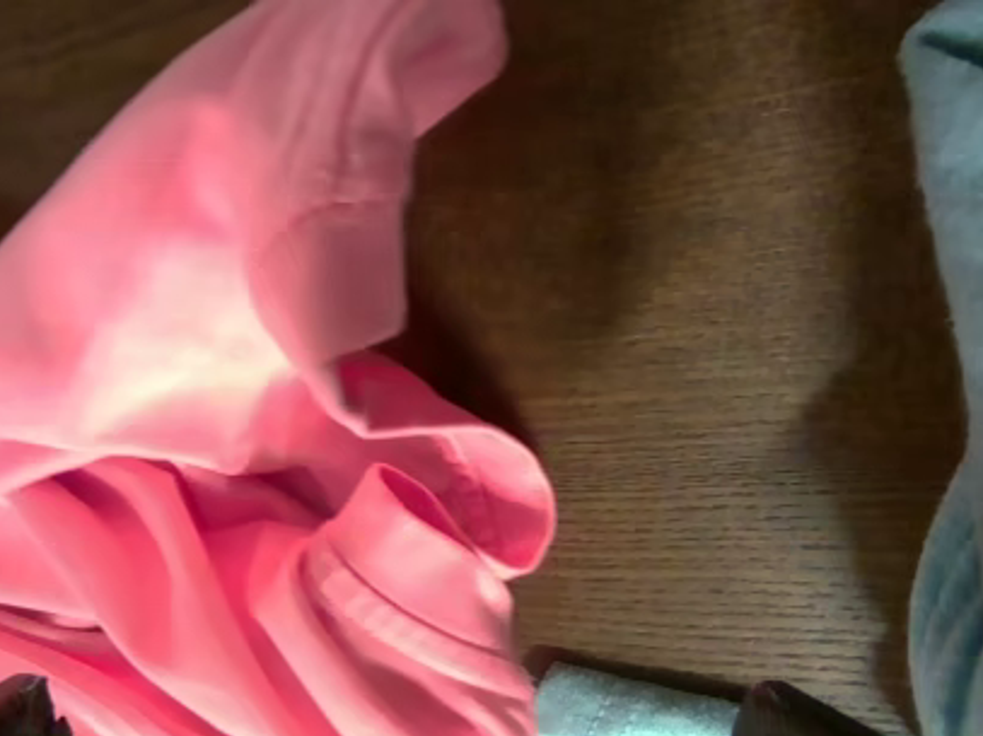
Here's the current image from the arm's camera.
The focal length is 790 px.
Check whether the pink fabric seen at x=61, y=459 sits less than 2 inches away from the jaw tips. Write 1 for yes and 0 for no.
0
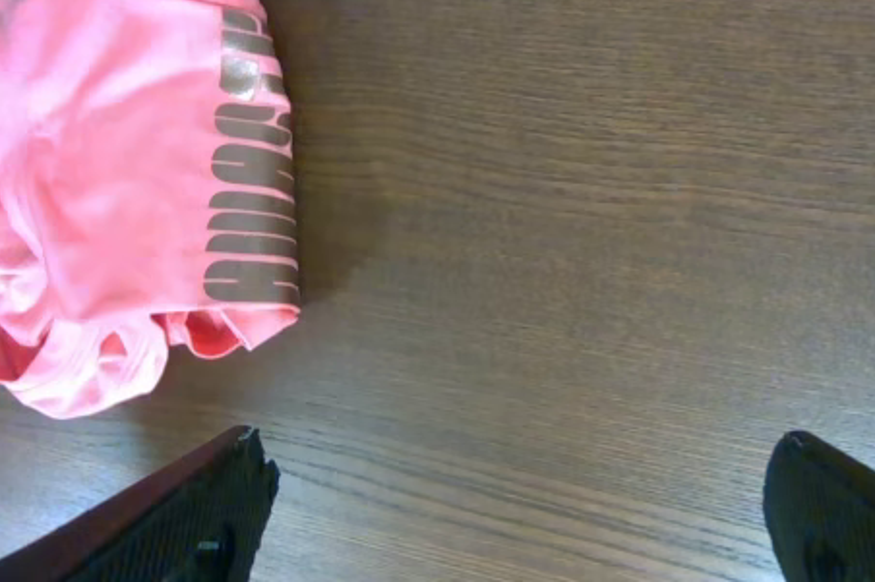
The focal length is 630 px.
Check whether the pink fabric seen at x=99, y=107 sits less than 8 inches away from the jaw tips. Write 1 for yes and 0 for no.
0
